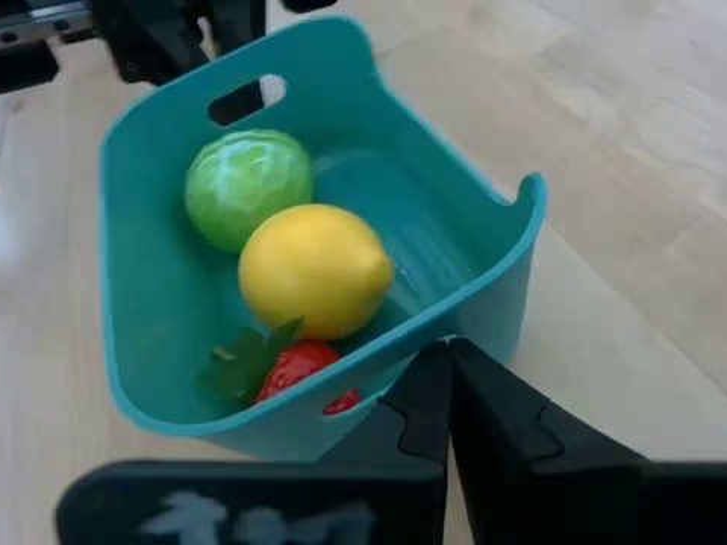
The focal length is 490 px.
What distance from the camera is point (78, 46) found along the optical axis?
1.370 feet

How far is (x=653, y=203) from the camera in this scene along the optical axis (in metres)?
0.170

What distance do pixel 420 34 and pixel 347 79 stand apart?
4.43 inches

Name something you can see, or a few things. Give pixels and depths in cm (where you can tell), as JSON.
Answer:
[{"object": "strawberry", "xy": [302, 371]}, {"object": "green ball", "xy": [247, 185], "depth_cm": 17.5}, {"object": "lemon", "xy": [315, 271], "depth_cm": 14.3}]

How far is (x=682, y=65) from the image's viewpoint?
8.22 inches

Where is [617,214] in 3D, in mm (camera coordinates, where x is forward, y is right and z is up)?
(172, 92, 21)

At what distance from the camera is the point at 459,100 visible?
0.237 meters

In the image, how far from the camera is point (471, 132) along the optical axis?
221 mm

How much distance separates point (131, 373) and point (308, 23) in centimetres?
14.3

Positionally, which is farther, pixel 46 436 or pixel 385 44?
pixel 385 44

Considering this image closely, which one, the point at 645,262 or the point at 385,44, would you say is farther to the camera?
the point at 385,44

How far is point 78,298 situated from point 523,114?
215mm

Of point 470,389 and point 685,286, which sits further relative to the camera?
point 685,286

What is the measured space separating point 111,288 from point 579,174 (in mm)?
166

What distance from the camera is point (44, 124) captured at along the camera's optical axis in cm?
34.4

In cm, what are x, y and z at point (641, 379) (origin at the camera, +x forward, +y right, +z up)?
(13.6, 8.0, -3.1)

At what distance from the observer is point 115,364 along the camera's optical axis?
11.5cm

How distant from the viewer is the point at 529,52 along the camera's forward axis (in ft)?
0.807
